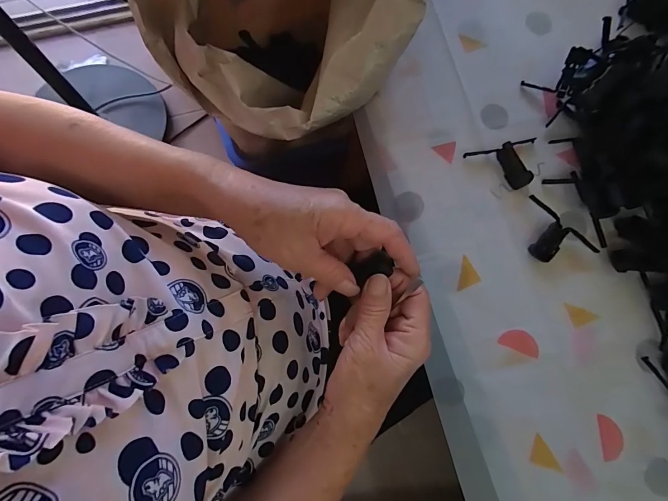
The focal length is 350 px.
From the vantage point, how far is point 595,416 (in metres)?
0.329

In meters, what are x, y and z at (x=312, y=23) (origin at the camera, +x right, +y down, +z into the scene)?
(-0.043, -0.455, 0.708)

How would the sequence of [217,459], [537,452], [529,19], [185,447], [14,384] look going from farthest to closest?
[529,19]
[537,452]
[217,459]
[185,447]
[14,384]

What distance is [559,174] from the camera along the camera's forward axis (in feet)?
1.244

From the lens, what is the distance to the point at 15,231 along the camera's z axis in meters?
0.196

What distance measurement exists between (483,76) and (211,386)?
41.6 cm

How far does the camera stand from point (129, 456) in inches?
7.62

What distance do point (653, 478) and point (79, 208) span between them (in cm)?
51.6

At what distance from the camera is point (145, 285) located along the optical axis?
0.236 m

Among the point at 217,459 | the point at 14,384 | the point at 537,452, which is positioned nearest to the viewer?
the point at 14,384

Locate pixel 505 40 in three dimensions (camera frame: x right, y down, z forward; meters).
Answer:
(0.200, -0.245, 0.412)

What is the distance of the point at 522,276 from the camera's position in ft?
1.158

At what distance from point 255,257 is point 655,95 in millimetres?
396

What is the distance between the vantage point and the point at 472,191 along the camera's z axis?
1.205 ft

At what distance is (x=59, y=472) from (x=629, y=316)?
0.463 meters

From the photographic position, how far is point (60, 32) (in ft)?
3.257

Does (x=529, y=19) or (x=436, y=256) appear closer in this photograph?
(x=436, y=256)

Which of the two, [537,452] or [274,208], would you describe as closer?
[274,208]

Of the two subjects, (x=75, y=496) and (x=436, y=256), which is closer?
(x=75, y=496)

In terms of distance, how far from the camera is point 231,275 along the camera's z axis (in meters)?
0.296

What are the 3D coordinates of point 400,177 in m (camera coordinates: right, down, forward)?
(0.069, -0.075, 0.367)

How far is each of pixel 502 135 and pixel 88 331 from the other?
410 mm

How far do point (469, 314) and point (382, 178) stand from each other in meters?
0.162
